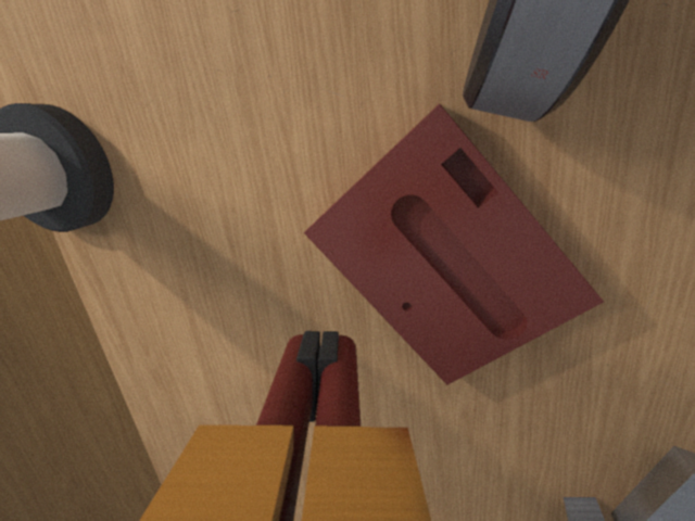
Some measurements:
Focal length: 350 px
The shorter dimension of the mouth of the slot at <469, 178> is 0.5 inches.
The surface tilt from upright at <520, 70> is 47°.
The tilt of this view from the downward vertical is 26°.
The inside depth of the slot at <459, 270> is 0.3 inches.
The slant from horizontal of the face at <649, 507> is 89°.
